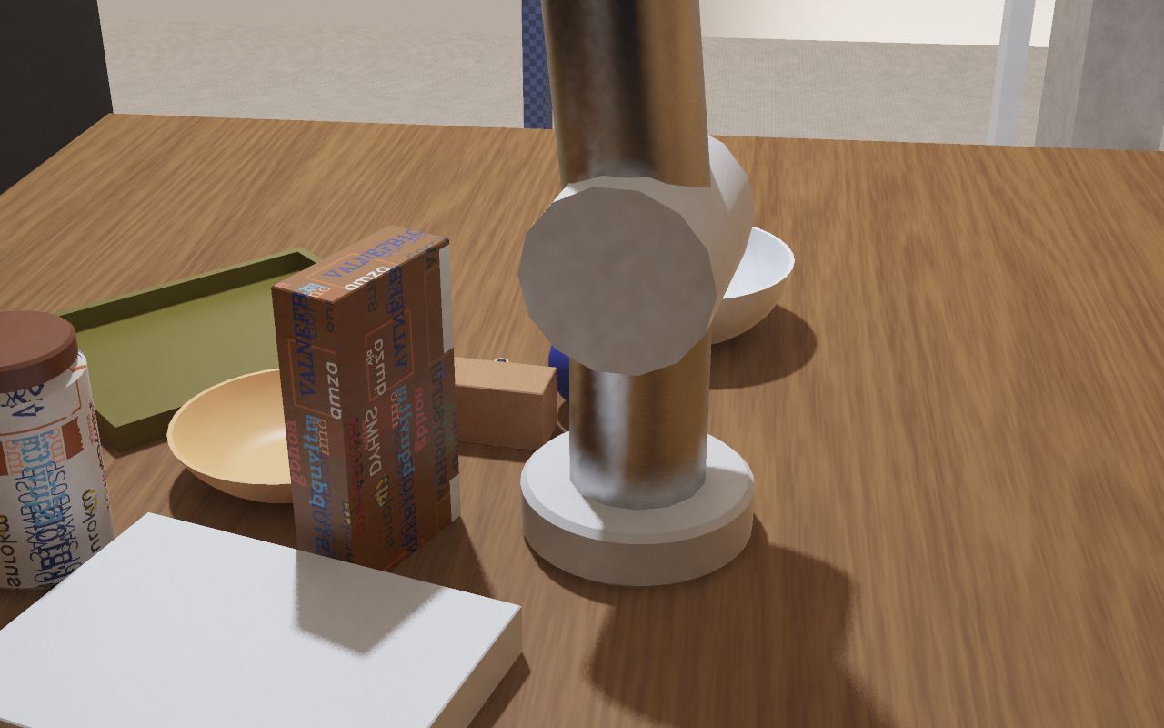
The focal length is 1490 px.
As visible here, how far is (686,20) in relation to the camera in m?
0.718

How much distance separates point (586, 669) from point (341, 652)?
0.406 feet

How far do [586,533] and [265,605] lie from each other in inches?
6.82

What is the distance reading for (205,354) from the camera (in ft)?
3.492

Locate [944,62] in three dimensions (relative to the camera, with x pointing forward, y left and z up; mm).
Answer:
(5038, -1224, 1018)

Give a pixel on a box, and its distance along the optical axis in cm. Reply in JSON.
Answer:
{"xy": [370, 398], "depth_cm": 77.3}

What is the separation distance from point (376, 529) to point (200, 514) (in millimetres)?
137

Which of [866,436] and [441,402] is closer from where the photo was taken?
[441,402]

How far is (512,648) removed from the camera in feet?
2.463

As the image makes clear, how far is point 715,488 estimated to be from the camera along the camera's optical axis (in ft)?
2.761

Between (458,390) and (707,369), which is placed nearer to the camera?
(707,369)

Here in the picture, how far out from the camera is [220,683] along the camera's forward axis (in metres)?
0.697

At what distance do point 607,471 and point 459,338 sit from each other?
309 millimetres

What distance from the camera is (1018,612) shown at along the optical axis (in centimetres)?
79.5

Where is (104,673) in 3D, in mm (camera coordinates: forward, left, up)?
(703, 225, -146)

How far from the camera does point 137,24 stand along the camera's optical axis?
18.052 ft

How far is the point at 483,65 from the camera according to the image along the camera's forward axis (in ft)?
16.428

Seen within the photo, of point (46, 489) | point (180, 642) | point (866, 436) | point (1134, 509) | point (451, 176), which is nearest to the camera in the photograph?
point (180, 642)
